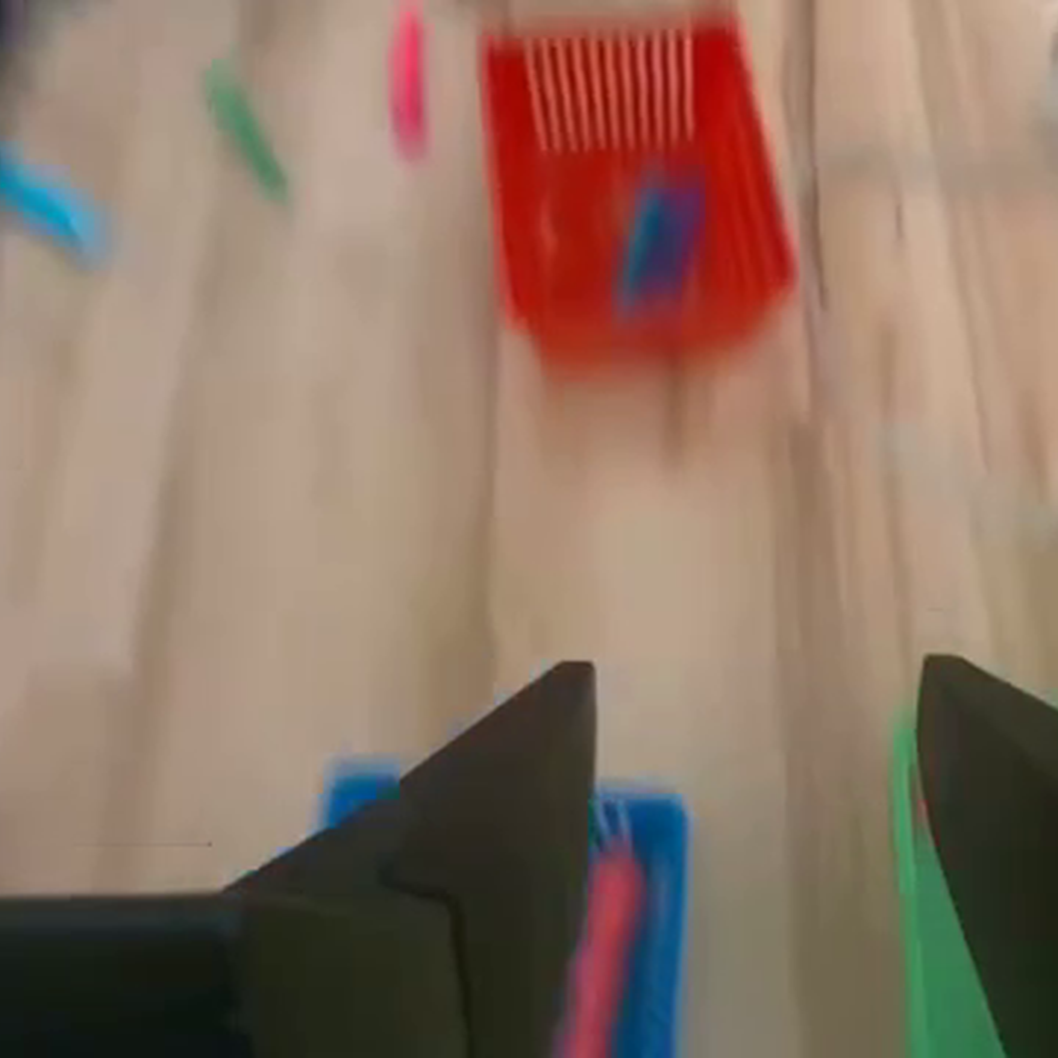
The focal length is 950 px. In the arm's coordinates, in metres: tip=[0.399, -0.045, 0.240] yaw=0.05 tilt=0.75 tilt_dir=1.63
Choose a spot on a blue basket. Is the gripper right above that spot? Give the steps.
Blue basket: at (665, 912)
Spot straight below the gripper: (708, 853)
Gap right in the picture ~ -0.015 m
Gap up in the picture ~ -0.020 m
Picture right, in the arm's axes = (cos(yaw), sin(yaw)) = (cos(0.05), sin(0.05)) = (0.999, 0.050)
Picture up, in the arm's axes = (-sin(yaw), cos(yaw)) = (-0.050, 0.999)
Move = gap right * picture right + gap up * picture up = -0.015 * (0.999, 0.050) + (-0.020) * (-0.050, 0.999) = (-0.014, -0.021) m
Target = tip + move = (0.399, -0.045) + (-0.014, -0.021) = (0.385, -0.066) m
Distance to move = sqrt((-0.014)**2 + (-0.021)**2) = 0.025 m
Lined up (within 0.02 m)? 0.025 >= 0.02, so no
